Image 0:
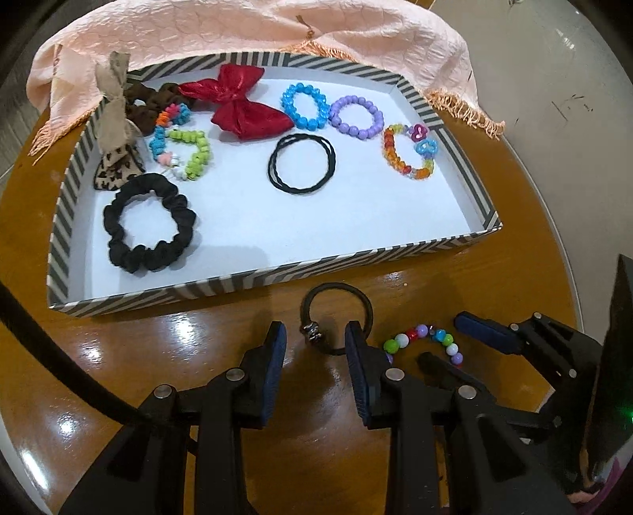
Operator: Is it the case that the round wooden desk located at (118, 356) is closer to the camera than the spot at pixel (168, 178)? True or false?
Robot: True
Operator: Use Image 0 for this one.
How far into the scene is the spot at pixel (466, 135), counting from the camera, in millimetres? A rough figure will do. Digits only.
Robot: 287
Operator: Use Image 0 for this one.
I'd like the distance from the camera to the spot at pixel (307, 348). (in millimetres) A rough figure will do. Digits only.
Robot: 134
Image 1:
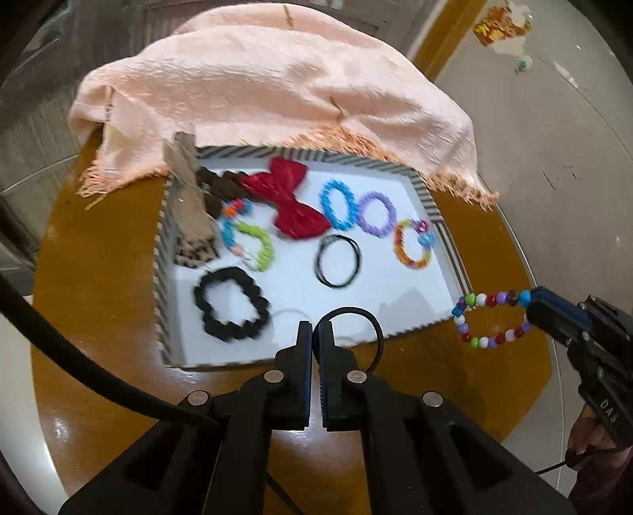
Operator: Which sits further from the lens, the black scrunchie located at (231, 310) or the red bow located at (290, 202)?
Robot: red bow
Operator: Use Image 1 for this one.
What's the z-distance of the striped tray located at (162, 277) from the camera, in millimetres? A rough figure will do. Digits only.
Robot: 171
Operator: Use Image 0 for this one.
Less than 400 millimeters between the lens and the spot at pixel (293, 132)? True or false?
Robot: True
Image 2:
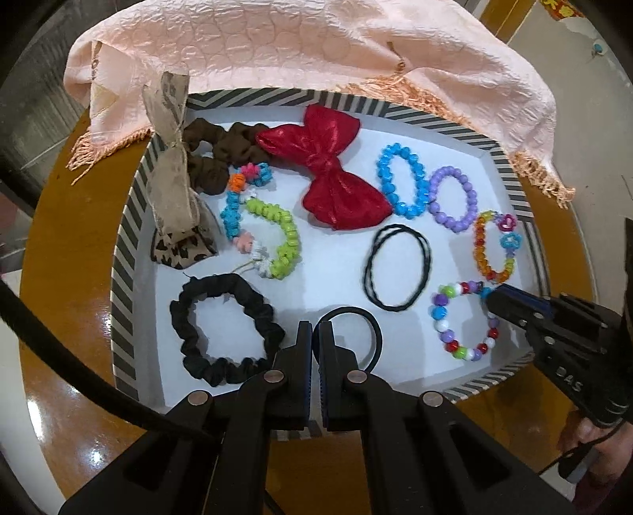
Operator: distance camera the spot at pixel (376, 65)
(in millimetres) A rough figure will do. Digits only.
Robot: 218
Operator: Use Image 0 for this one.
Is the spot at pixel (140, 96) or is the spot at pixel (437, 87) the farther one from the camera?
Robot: spot at pixel (437, 87)
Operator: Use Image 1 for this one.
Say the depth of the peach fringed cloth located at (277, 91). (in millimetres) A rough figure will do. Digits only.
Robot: 273
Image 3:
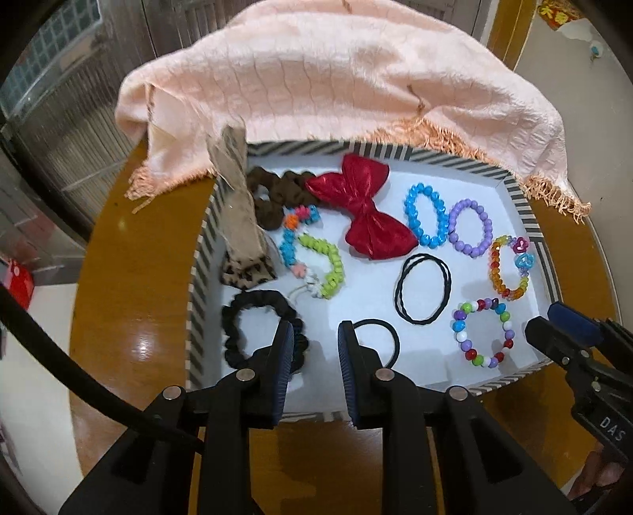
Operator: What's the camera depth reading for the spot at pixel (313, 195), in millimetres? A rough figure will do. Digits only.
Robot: 200
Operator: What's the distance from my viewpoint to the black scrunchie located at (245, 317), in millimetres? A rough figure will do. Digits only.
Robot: 177
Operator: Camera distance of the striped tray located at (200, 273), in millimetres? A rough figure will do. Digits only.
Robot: 157
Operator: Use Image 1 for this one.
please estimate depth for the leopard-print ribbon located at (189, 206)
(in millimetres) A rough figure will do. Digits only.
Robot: 189
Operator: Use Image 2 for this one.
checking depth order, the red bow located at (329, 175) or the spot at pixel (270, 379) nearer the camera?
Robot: spot at pixel (270, 379)
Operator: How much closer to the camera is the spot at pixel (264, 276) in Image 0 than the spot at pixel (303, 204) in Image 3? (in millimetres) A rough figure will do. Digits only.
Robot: 92
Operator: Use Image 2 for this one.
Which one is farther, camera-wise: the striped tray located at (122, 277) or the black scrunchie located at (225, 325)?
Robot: black scrunchie
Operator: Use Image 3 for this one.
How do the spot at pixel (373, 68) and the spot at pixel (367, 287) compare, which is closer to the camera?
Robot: spot at pixel (367, 287)
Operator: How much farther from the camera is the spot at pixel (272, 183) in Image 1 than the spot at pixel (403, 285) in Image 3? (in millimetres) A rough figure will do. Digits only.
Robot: 62
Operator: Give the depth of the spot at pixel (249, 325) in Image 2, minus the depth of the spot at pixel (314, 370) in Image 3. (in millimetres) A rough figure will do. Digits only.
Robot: -26
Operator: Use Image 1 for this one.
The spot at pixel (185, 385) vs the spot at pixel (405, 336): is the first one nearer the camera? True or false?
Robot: True
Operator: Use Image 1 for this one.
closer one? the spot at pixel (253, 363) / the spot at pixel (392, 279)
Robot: spot at pixel (253, 363)
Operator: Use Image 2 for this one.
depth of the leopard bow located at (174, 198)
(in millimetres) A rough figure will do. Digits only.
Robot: 112
